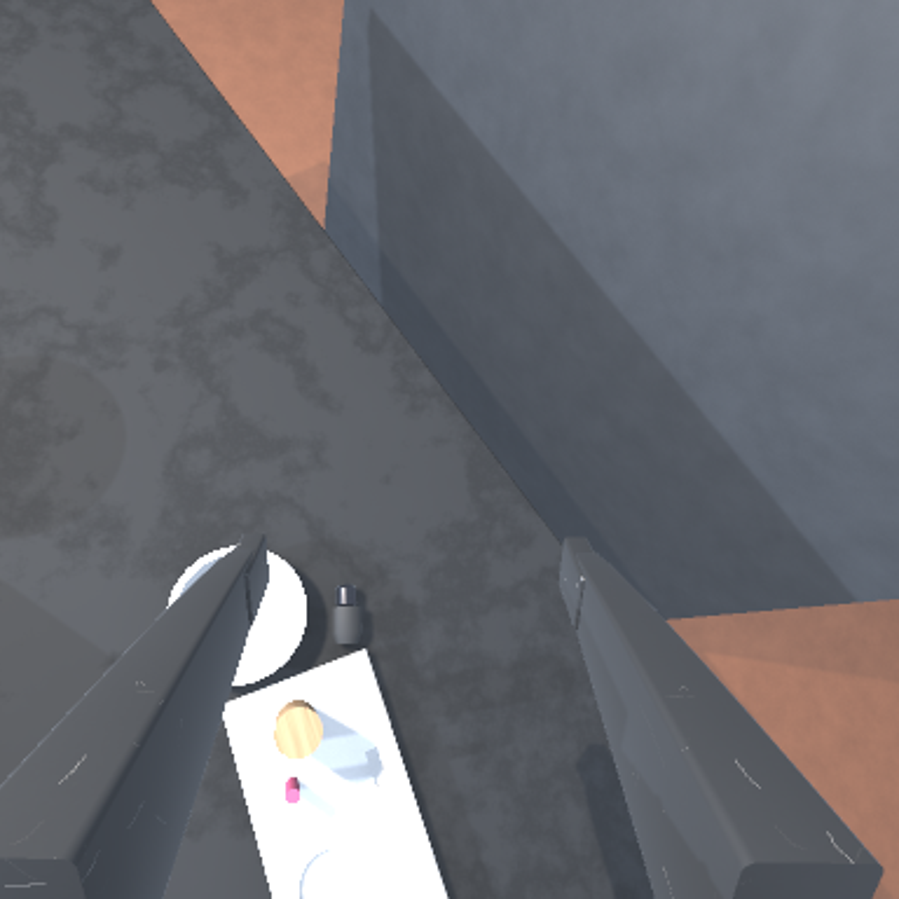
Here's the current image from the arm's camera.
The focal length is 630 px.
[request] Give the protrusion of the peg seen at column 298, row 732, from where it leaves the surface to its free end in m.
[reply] 0.058
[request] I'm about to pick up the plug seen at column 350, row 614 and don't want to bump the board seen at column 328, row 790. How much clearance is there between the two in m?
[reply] 0.005
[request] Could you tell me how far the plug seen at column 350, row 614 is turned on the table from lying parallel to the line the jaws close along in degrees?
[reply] 86
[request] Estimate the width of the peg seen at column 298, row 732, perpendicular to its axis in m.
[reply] 0.025
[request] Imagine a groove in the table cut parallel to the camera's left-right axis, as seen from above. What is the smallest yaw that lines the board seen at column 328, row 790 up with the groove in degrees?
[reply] 69
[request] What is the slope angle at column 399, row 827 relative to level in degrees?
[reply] 0
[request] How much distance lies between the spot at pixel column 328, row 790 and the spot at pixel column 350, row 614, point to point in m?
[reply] 0.100
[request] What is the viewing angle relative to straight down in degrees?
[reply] 23
